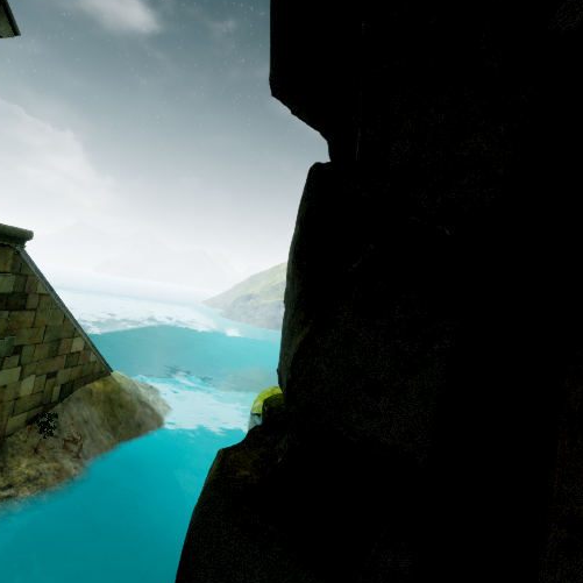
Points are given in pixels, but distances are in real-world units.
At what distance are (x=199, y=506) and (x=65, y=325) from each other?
27.5 feet

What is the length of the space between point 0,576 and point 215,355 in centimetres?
3712

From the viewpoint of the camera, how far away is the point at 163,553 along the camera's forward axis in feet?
24.9

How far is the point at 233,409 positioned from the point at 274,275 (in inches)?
2451

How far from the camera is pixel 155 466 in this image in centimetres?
1070

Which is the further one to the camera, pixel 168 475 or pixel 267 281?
pixel 267 281

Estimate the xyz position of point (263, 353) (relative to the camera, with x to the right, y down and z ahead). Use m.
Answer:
(-3.34, 6.95, 43.78)

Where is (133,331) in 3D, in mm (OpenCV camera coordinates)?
(-28944, 6914, 69540)

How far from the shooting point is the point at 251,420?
764cm

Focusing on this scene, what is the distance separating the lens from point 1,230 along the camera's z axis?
6578 mm

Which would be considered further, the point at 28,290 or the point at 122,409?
the point at 122,409

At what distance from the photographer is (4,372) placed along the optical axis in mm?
7829

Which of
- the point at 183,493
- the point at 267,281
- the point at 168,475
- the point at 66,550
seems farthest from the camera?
the point at 267,281

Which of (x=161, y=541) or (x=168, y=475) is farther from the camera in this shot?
(x=168, y=475)

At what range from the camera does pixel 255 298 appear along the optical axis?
56673 millimetres

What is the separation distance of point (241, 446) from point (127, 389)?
9.80 metres

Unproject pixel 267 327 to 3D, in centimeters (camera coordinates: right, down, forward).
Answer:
(-330, 449, 4879)

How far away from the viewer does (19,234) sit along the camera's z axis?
695 cm

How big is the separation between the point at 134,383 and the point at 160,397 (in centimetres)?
226

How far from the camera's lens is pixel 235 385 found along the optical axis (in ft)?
128

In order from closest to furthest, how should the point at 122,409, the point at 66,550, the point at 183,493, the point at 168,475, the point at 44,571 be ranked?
the point at 44,571 → the point at 66,550 → the point at 183,493 → the point at 168,475 → the point at 122,409

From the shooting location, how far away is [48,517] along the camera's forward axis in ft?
24.8

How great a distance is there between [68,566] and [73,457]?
9.03ft
